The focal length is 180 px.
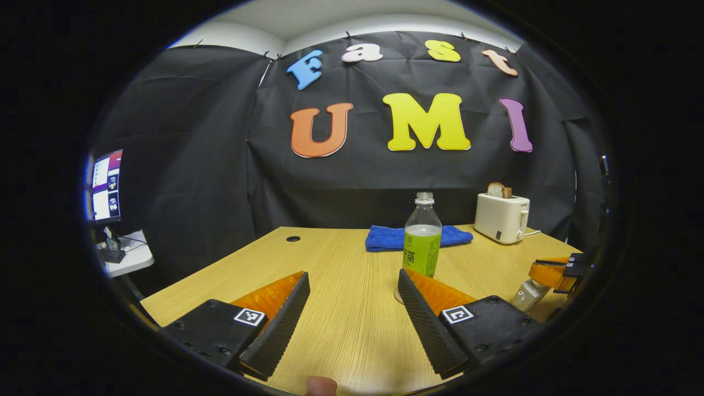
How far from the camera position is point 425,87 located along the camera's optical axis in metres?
0.573

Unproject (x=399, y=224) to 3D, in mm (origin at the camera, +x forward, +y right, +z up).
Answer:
(671, 186, -99)

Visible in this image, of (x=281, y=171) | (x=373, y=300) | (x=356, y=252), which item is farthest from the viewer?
(x=281, y=171)

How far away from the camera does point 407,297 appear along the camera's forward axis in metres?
0.113

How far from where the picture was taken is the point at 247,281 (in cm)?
30.0

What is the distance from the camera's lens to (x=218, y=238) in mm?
572

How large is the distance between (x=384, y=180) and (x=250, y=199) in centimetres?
61.0

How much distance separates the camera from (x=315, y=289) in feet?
0.989

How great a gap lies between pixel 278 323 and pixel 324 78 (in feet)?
3.321

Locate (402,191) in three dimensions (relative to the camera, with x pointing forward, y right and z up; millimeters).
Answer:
(645, 191, 47)

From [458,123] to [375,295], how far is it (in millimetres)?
745

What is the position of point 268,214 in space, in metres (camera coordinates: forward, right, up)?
(0.765, -0.394, -0.063)

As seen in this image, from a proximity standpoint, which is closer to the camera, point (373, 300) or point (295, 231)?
point (373, 300)

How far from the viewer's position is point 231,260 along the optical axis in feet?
1.264

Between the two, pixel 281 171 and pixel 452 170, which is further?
pixel 281 171

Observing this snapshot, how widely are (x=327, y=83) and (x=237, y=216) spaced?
0.847 m

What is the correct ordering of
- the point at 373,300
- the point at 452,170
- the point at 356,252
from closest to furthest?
the point at 373,300 < the point at 356,252 < the point at 452,170

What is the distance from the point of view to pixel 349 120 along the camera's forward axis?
2.187 ft

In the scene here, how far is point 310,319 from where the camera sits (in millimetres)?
214

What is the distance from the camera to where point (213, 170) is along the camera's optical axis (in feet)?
1.836

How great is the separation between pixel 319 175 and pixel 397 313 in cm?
61.6

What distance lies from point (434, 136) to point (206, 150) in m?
0.938

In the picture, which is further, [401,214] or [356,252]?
[401,214]
